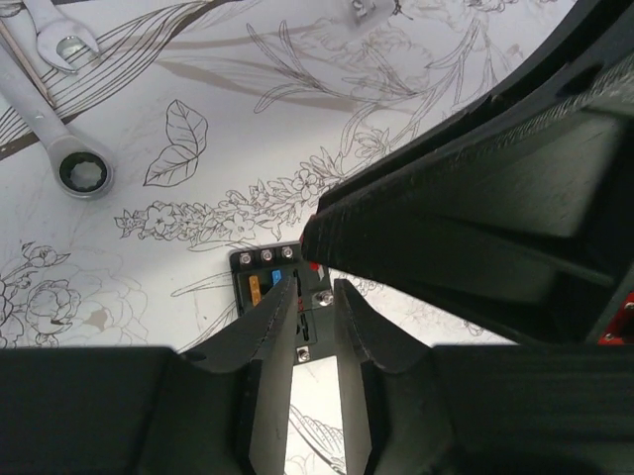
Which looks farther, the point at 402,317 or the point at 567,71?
the point at 402,317

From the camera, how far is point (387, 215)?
0.11m

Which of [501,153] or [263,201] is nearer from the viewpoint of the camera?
[501,153]

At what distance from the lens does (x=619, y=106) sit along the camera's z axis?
0.263 ft

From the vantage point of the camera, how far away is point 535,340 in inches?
3.90

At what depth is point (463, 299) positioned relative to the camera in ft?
0.36

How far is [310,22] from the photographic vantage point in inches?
12.51

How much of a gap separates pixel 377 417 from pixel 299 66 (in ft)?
0.98

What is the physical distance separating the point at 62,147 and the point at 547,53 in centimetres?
25.6

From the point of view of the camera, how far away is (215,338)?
0.286 feet

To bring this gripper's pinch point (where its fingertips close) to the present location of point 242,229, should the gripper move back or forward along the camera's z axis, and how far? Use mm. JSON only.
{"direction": "forward", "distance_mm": 128}

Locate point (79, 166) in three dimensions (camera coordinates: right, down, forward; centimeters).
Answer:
(-15.2, -4.6, 24.6)

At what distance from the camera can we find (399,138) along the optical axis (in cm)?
33.3

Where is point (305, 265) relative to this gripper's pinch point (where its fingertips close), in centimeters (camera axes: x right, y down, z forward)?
(-0.2, 0.1, 12.5)

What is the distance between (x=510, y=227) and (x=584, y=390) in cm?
7.6

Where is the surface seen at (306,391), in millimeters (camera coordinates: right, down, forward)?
(-8, 110, 278)

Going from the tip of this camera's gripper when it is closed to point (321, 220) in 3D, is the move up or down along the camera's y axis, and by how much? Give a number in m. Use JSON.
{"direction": "up", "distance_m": 0.023}

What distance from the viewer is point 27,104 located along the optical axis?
0.24 meters

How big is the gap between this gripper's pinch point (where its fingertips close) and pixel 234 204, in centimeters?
14.5

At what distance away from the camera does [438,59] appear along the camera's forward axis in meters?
0.36

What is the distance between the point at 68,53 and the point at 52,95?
0.099 ft

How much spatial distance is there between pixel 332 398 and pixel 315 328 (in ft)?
0.19

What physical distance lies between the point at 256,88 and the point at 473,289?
24.3cm

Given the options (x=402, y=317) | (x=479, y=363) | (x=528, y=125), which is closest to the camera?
(x=479, y=363)

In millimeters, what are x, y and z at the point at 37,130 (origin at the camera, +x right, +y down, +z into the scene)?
(-172, -67, 236)

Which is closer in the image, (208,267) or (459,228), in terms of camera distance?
(459,228)

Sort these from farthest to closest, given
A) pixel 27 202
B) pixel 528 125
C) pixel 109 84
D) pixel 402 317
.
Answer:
pixel 402 317
pixel 109 84
pixel 27 202
pixel 528 125
